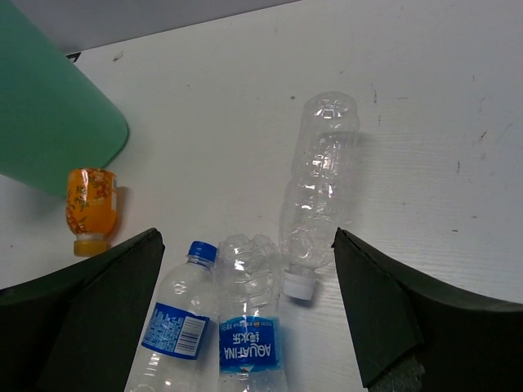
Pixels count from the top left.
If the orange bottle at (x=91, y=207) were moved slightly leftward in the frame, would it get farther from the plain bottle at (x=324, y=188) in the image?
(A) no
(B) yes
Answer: (B) yes
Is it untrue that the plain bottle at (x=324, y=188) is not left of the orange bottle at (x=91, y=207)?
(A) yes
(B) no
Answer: (B) no
